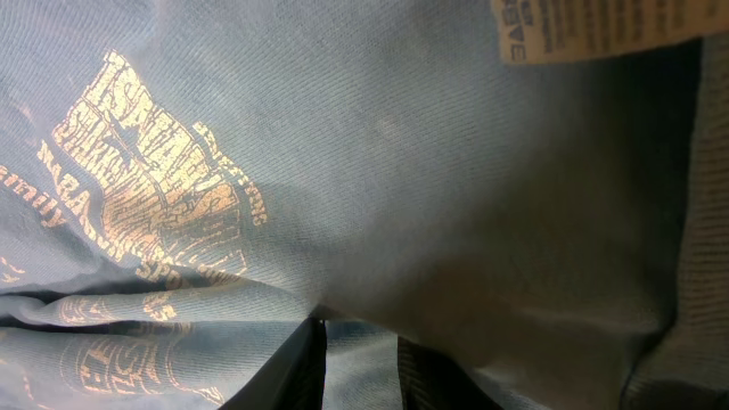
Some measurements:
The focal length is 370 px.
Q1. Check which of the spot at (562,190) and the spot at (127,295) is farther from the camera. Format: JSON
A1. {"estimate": "spot at (127,295)"}

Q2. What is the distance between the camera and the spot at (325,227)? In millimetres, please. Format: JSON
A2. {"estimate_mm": 88}

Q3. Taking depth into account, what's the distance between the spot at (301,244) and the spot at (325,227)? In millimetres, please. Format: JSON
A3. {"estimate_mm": 8}

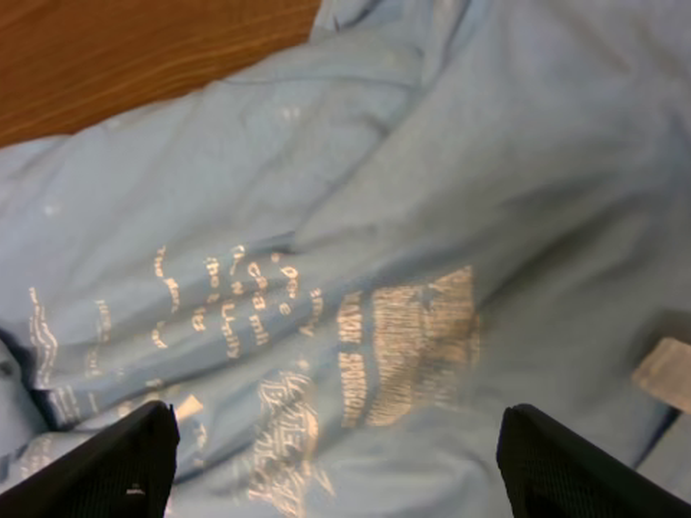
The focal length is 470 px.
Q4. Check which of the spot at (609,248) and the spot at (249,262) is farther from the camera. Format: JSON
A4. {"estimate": "spot at (249,262)"}

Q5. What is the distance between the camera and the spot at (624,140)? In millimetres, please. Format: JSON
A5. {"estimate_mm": 187}

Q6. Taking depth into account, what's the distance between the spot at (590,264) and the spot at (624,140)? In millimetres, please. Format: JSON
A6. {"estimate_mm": 52}

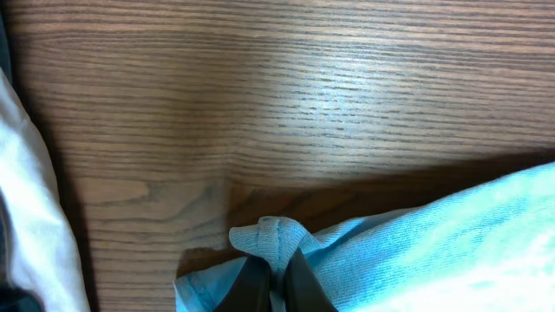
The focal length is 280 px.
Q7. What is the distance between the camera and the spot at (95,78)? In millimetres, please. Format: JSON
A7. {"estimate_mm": 161}

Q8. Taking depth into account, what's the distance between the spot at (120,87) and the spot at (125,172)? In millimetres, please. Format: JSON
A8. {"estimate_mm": 52}

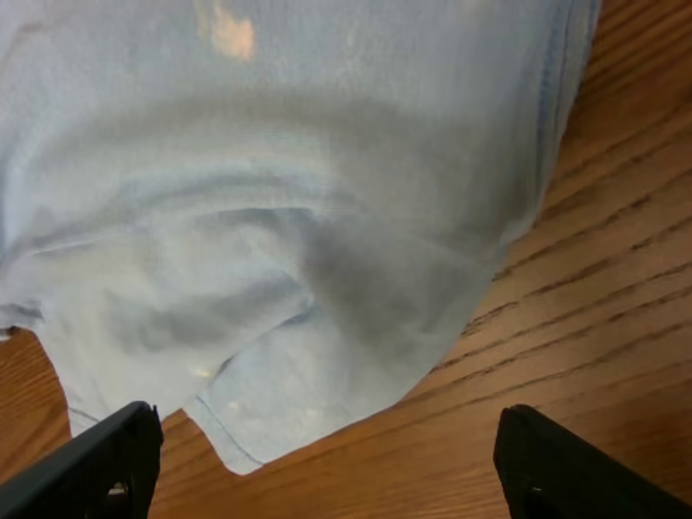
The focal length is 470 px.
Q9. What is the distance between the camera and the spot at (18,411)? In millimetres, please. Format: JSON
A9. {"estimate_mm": 260}

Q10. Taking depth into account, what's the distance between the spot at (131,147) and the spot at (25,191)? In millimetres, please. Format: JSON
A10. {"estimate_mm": 59}

